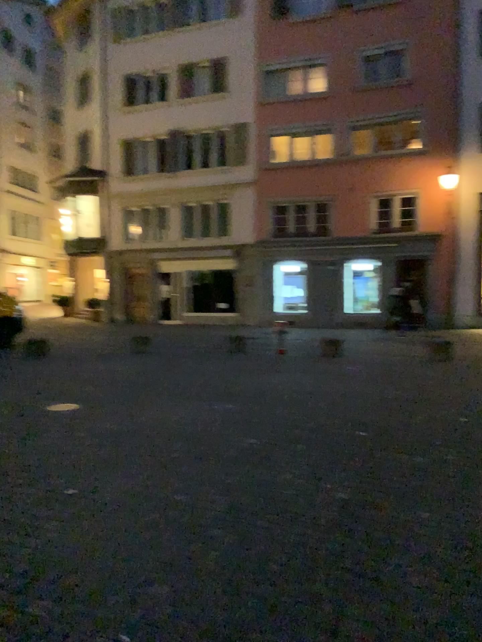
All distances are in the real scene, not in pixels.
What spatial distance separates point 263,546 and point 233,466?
117 centimetres

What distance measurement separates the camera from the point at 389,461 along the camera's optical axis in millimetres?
3861

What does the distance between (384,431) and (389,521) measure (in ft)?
5.60

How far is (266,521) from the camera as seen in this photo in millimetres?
2957

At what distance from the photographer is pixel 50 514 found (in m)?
3.09

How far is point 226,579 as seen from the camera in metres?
2.39

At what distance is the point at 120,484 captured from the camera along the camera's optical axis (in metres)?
3.53

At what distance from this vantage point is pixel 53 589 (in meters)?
2.33

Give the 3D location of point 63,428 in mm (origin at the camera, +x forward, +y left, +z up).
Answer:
(4836, 1611, -1046)

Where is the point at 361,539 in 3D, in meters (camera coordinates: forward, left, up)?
(2.74, -0.63, -1.16)

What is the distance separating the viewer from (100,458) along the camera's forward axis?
4.03 meters

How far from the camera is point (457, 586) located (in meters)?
2.27

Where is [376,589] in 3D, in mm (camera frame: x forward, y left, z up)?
(2285, -587, -1184)

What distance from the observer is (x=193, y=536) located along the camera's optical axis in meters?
2.79
